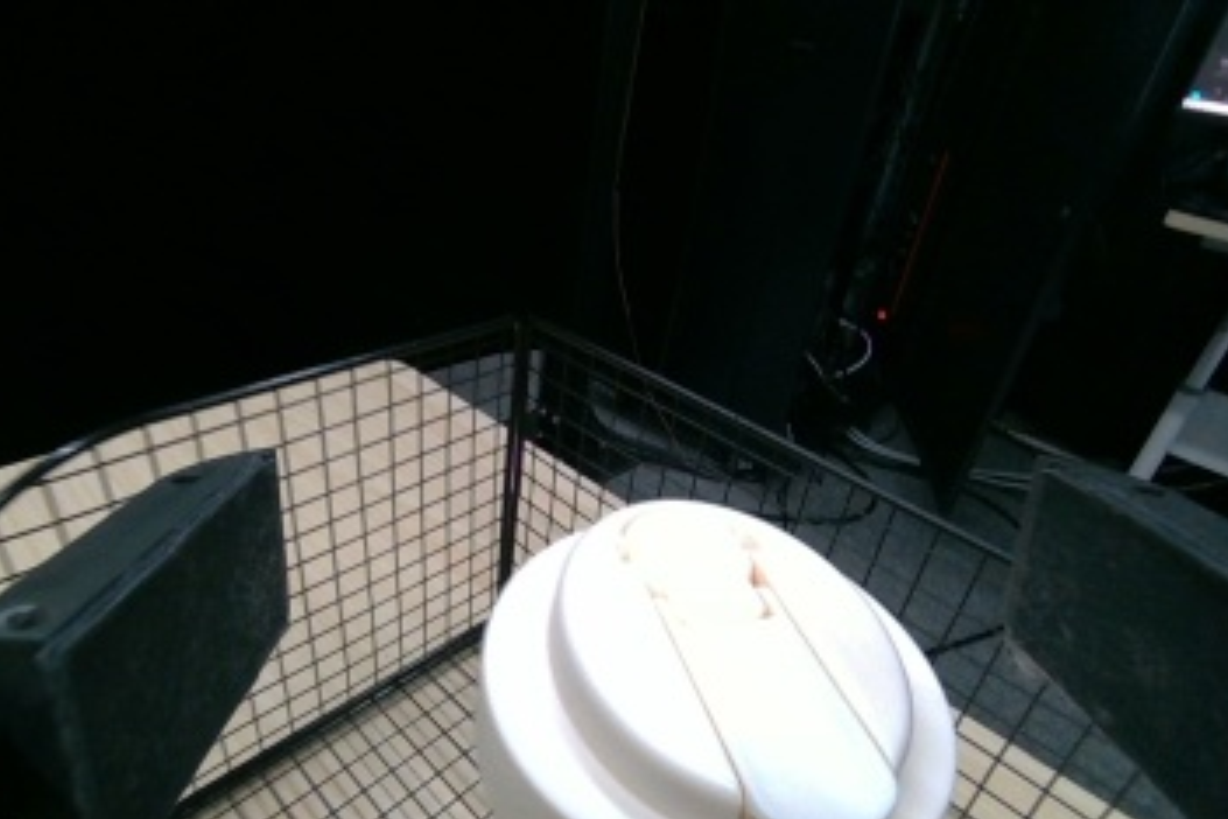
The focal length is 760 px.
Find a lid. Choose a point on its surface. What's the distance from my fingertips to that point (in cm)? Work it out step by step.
Where the fingertips would meet: at (629, 464), depth ≈ 11.2 cm
Lid: at (725, 666), depth ≈ 12.2 cm
Forward = object depth − fingertip depth = 12.2 − 11.2 = 1.0 cm
Right of the fingertips ≈ 1.6 cm
Down from the fingertips ≈ 3.3 cm
Total distance = √(forward² + right² + down²) = √(1.0² + 1.6² + 3.3²) = 3.8 cm
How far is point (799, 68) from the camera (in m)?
1.31
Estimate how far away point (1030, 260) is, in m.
1.31
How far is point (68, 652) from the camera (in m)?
0.06
